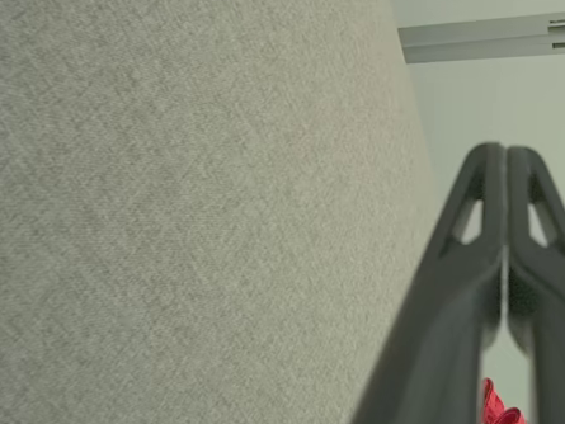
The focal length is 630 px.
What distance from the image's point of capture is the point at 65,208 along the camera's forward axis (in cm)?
18.8

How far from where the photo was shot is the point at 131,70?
0.665 ft

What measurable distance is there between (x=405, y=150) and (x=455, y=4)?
1.234ft

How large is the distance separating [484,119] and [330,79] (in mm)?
584

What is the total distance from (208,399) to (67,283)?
7.6 cm

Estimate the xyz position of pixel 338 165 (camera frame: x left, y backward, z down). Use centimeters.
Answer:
(-2.9, -32.6, -2.4)

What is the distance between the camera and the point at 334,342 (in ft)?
1.049

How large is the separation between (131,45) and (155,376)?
0.103 metres

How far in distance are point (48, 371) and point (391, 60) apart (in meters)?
0.305

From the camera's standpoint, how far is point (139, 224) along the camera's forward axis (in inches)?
8.24

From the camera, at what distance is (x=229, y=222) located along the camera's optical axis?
0.246 meters

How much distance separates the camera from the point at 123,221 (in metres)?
0.204

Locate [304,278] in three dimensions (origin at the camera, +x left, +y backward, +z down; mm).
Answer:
(-11, -292, 29)

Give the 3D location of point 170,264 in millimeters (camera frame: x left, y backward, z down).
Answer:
(33, -222, 16)

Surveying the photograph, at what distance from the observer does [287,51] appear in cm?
27.9

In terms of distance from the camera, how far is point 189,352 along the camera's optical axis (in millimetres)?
232

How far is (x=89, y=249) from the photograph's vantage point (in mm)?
195
